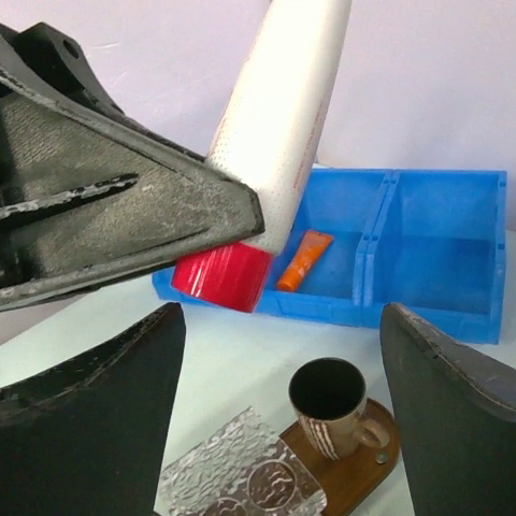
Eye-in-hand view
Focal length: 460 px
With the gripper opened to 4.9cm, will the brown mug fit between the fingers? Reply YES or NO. NO
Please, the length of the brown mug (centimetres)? 8.7
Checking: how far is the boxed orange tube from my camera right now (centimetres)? 73.1
